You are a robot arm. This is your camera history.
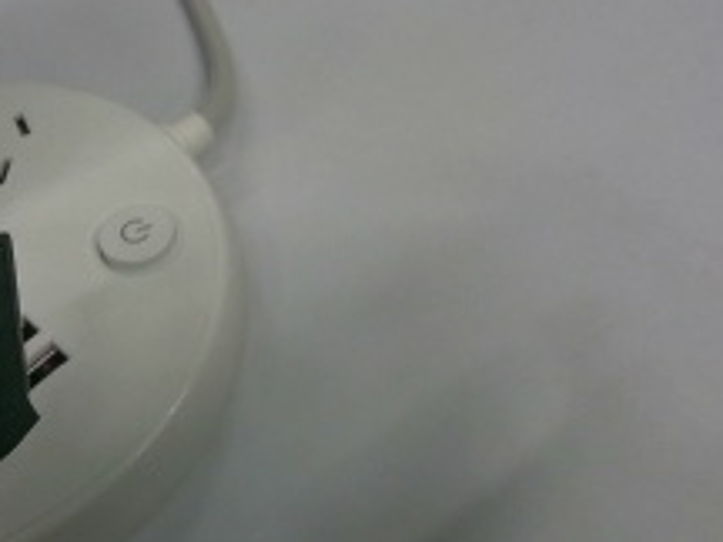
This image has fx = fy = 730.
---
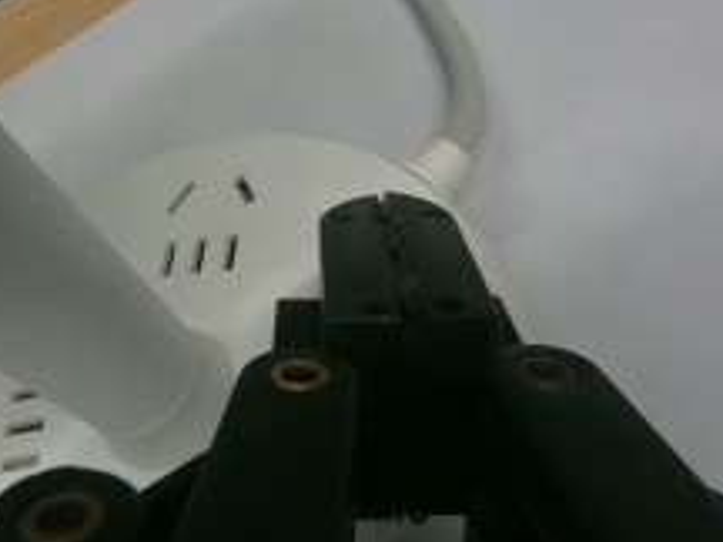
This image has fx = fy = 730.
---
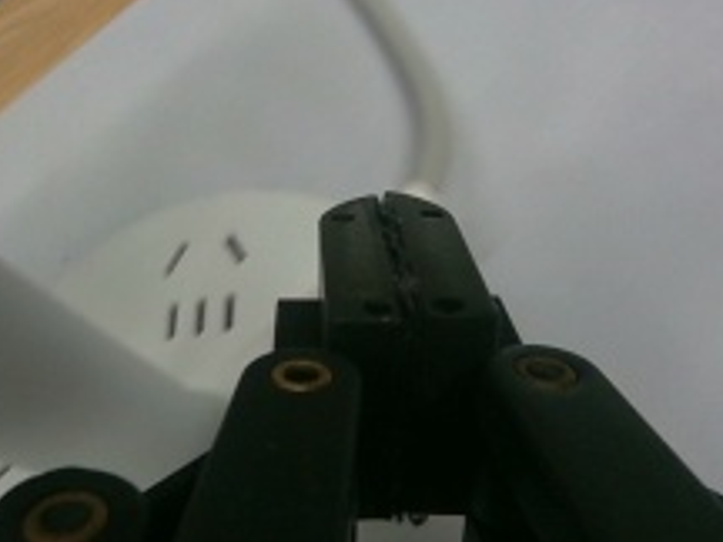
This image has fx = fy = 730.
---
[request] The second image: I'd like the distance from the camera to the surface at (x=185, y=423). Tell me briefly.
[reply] 10 cm or so.
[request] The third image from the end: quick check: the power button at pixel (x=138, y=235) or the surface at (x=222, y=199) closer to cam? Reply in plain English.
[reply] The power button at pixel (x=138, y=235), by the look of it.
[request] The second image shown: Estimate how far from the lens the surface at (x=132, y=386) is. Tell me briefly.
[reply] Somewhere near 10 cm.
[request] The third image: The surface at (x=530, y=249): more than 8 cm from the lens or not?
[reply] Yes.
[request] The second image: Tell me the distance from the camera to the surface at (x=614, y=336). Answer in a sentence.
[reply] It's roughly 14 cm from the lens.
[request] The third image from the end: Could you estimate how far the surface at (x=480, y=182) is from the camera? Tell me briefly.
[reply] Around 20 cm.
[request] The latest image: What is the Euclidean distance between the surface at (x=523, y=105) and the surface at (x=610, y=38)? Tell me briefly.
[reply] About 3 cm apart.
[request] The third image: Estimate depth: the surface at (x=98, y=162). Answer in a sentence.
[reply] It's roughly 22 cm from the lens.
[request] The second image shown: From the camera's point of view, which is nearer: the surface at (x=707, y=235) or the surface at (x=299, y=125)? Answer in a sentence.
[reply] It looks like the surface at (x=707, y=235) is nearer.
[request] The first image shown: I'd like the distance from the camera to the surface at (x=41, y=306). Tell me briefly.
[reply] About 13 cm from the camera.
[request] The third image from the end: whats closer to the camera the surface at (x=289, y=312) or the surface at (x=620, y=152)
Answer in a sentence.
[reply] The surface at (x=289, y=312) is in front.
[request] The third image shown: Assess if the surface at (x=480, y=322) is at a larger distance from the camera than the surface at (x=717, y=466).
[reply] No.
